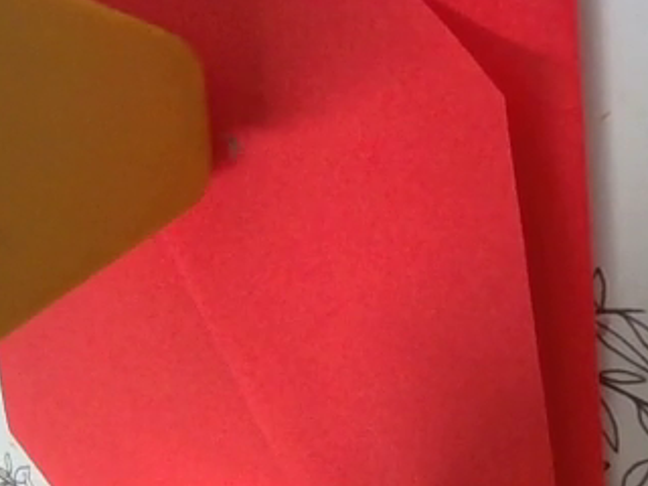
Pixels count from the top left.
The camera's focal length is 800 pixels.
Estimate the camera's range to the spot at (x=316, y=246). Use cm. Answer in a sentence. The spot at (x=316, y=246) lies at roughly 8.6 centimetres from the camera.
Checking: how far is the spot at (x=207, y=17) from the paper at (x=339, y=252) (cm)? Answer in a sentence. The paper at (x=339, y=252) lies at a distance from the spot at (x=207, y=17) of about 3.0 centimetres.
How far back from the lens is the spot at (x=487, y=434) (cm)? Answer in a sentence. From where the picture was taken, the spot at (x=487, y=434) is about 7.7 centimetres away.
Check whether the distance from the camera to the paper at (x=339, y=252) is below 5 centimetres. no
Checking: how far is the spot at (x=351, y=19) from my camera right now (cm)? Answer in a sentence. The spot at (x=351, y=19) lies at roughly 8.0 centimetres from the camera.
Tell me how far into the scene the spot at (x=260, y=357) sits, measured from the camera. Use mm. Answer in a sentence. In camera coordinates, the spot at (x=260, y=357) has a depth of 95 millimetres.
